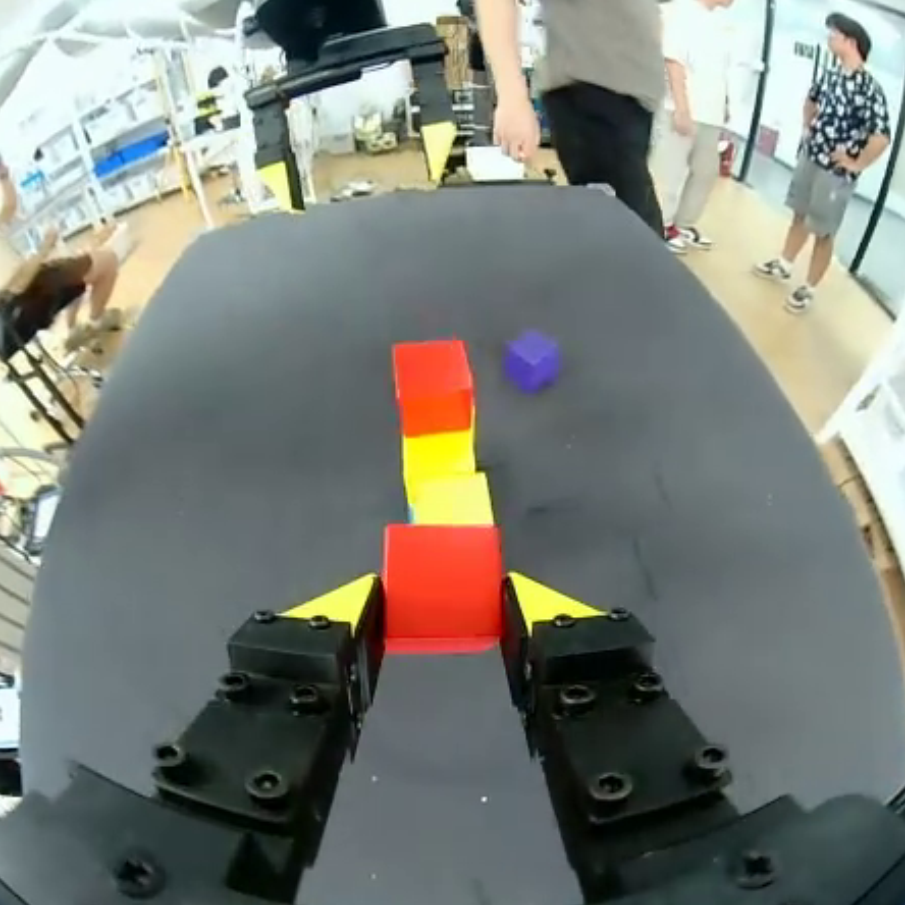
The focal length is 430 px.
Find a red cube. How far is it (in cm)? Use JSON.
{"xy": [433, 376], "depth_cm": 17.1}
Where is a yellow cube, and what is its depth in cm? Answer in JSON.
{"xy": [451, 500], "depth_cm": 16.7}
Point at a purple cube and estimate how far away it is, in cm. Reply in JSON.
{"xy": [533, 361], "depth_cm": 30.5}
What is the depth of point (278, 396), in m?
0.330
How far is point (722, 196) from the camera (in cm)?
256.8
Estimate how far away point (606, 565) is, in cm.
23.6
